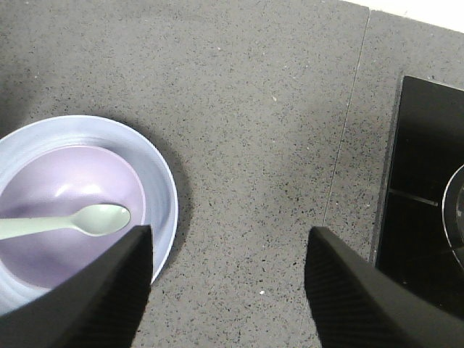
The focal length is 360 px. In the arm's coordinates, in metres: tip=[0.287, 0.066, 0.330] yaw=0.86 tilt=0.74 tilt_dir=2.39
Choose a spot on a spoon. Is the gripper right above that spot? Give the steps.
Spoon: at (96, 220)
Going straight down, the gripper lands at: (215, 284)
Error right in the picture ≈ -0.120 m
Error up in the picture ≈ 0.059 m
Picture right, in the arm's axes = (cos(yaw), sin(yaw)) = (cos(0.86), sin(0.86)) = (0.652, 0.758)
Picture up, in the arm's axes = (-sin(yaw), cos(yaw)) = (-0.758, 0.652)
Move = error right · picture right + error up · picture up = -0.120 · (0.652, 0.758) + 0.059 · (-0.758, 0.652) = (-0.123, -0.052) m
Goal = tip + move = (0.287, 0.066) + (-0.123, -0.052) = (0.164, 0.014) m
Length of the move = √((-0.123)² + (-0.052)²) = 0.134 m
Lined up (within 0.02 m)? 0.134 ≥ 0.02, so no
